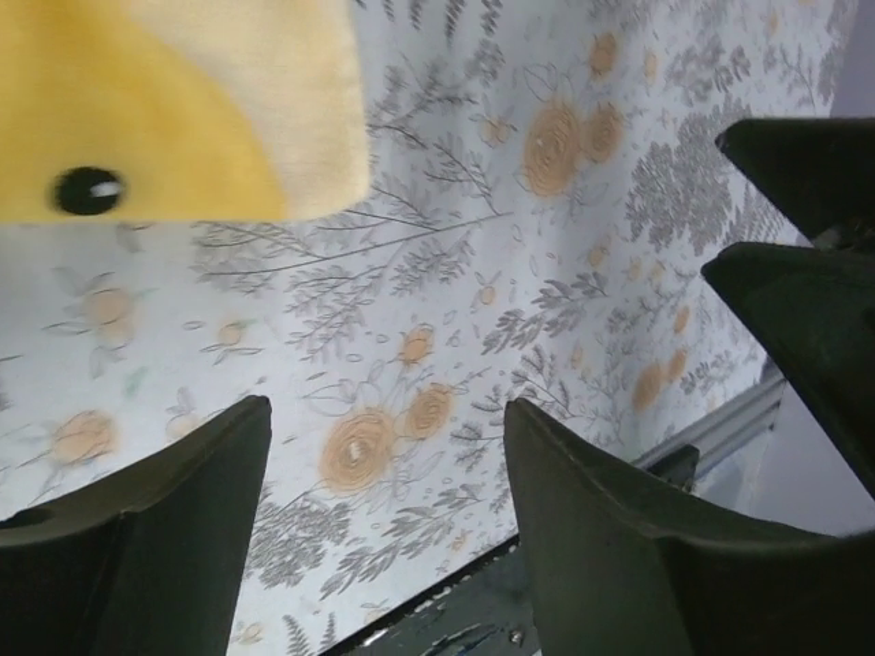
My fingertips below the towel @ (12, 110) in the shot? yes
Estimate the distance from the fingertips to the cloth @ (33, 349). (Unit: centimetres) 10.5 centimetres
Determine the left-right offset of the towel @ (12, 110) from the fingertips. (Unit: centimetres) left 8.6 centimetres
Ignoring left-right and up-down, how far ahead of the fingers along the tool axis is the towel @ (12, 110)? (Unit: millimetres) 45 millimetres
